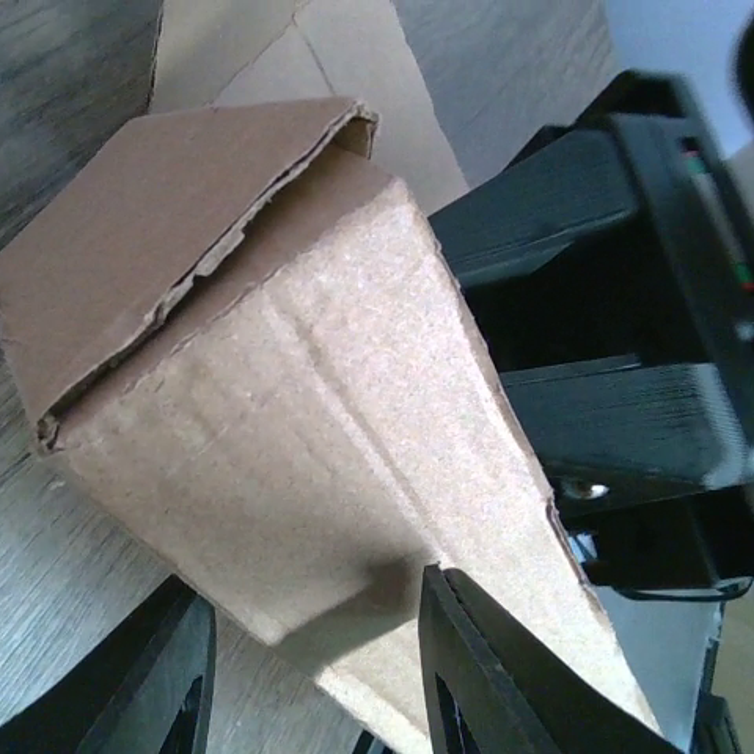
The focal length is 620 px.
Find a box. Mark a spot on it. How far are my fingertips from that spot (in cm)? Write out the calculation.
Where the fingertips would meet: at (318, 606), depth ≈ 9.5 cm
Box: at (247, 354), depth ≈ 6.9 cm
Ahead = object depth - fingertip depth = 6.9 - 9.5 = -2.6 cm
Right of the fingertips ≈ -0.8 cm
Down from the fingertips ≈ -3.8 cm
Straight-line distance = √(ahead² + right² + down²) = √((-2.6)² + (-0.8)² + (-3.8)²) = 4.7 cm
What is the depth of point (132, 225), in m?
0.084
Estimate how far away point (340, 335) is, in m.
0.073
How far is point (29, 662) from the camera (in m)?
0.150
